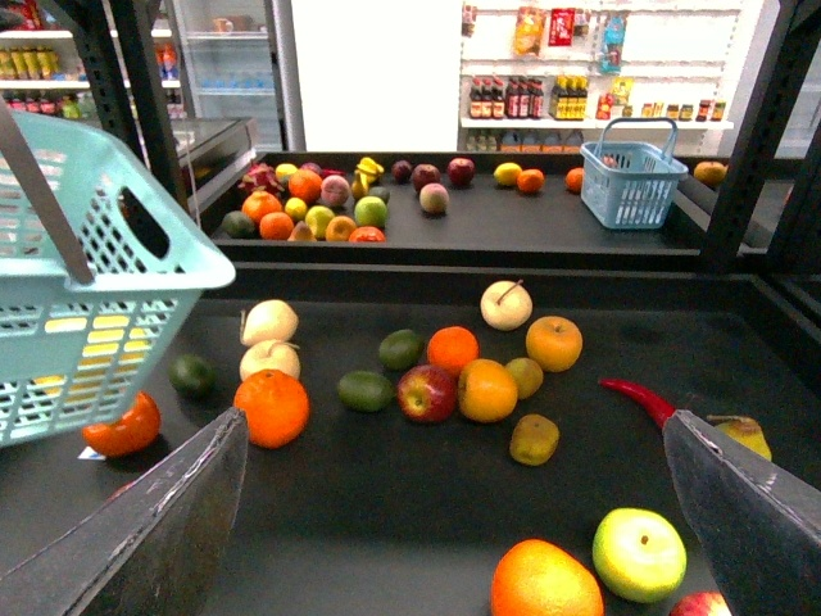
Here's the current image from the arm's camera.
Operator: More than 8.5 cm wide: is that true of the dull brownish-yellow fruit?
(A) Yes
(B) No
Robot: (B) No
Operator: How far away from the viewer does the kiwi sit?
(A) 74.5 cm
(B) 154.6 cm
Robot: (A) 74.5 cm
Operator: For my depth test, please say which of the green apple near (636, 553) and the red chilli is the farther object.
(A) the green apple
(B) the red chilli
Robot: (B) the red chilli
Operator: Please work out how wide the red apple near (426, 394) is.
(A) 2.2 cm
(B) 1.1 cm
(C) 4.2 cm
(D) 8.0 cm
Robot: (D) 8.0 cm
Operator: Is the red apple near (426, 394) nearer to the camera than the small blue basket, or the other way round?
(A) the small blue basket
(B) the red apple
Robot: (B) the red apple
